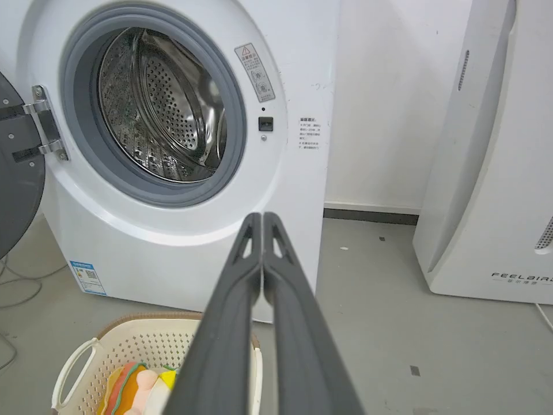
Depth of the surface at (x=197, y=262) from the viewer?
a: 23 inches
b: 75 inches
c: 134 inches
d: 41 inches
a
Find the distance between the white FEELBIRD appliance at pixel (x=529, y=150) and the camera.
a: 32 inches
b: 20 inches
b
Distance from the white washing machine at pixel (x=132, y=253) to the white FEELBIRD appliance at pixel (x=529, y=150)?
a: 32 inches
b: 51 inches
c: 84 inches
a
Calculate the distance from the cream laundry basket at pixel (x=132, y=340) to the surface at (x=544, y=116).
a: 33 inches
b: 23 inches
a
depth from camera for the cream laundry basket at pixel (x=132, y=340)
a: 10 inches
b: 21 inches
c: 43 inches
b
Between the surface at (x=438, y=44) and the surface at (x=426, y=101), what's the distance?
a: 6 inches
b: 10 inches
a
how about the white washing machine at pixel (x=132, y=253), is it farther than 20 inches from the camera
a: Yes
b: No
a
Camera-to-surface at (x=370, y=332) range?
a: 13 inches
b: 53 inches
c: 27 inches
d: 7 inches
c
